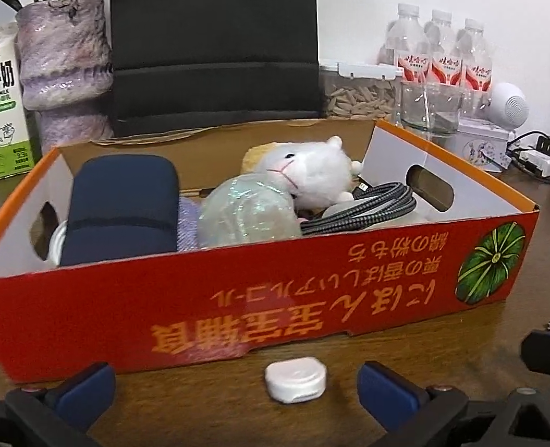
Prompt: Which of the milk carton at (0, 108) and the small white case at (296, 379) is the camera farther from? Use a full sentence.
Response: Depth comparison of the milk carton at (0, 108) and the small white case at (296, 379): the farther is the milk carton.

Prompt: checking depth order, the black paper bag at (214, 19) or the surface at (471, 420) nearer the camera? Use a full sentence.
Response: The nearer to the camera, of the black paper bag at (214, 19) and the surface at (471, 420), is the surface at (471, 420).

Prompt: How far would I have to move to get from the red cardboard box at (240, 306) to the milk carton at (0, 108) in a straight line? Use a full sentence.
Response: The straight-line distance between the red cardboard box at (240, 306) and the milk carton at (0, 108) is 0.500 metres.

Prompt: How far does the white plush toy at (313, 170) lie from the point of view of this shot? Use a full sentence.
Response: From the viewpoint of this photo, the white plush toy at (313, 170) is 0.258 metres away.

Prompt: Please report the distance between the lens and the surface at (306, 124). Use a full sentence.
Response: The surface at (306, 124) is at a depth of 0.379 metres.

Prompt: What's the distance from my viewpoint to the navy pouch at (123, 212)? Use a full sentence.
Response: The camera is separated from the navy pouch at (123, 212) by 0.216 metres.

Prompt: What's the camera's distance to the purple vase at (65, 61)? Use a full sentence.
Response: In camera coordinates, the purple vase at (65, 61) has a depth of 0.403 metres.

